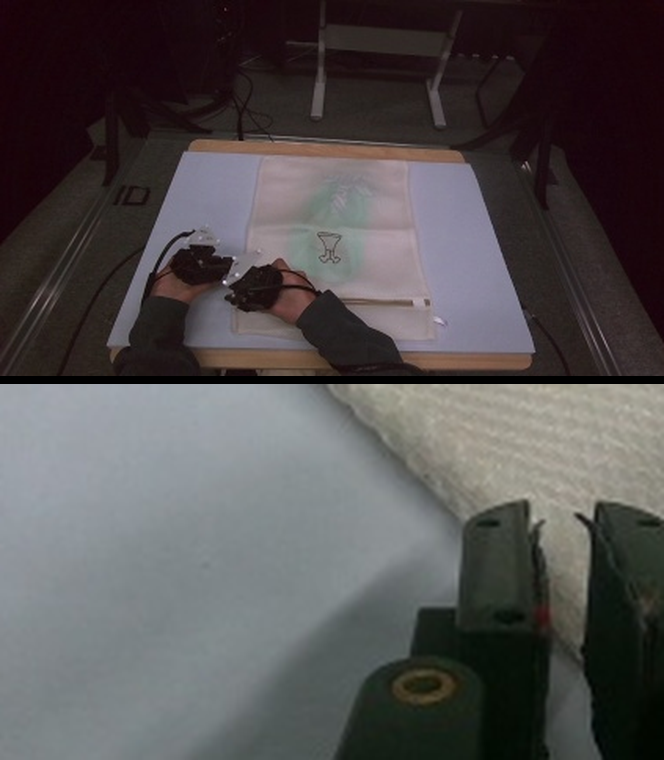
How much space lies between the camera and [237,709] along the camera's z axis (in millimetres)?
119

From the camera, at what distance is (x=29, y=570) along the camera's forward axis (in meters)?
0.13

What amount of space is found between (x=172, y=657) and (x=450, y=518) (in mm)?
50

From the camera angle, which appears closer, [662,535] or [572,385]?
[662,535]

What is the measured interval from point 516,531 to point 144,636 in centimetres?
6.3

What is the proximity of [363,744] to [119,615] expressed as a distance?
0.239 ft

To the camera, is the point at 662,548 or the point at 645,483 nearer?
the point at 662,548

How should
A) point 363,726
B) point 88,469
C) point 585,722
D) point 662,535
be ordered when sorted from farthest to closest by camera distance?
point 88,469
point 585,722
point 662,535
point 363,726

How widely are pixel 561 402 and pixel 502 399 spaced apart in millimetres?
11

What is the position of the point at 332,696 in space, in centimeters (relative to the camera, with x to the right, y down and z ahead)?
(0.1, 1.9, 11.9)

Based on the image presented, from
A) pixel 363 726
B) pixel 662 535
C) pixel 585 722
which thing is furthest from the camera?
pixel 585 722

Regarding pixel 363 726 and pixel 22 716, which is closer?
pixel 363 726

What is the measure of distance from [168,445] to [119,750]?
0.167 ft

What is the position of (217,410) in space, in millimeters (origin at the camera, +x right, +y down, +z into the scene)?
(-19, -29, 139)

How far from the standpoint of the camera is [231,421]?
138 millimetres

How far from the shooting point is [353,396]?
13.4cm

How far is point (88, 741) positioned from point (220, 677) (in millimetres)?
20

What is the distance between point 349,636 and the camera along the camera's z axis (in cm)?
12.2

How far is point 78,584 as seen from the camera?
128 mm

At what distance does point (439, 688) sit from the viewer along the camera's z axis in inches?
2.68

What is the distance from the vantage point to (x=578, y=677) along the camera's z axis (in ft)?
0.35

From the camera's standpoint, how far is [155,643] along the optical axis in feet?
0.41

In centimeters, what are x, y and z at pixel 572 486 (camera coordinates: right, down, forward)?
(4.1, -1.5, 12.5)
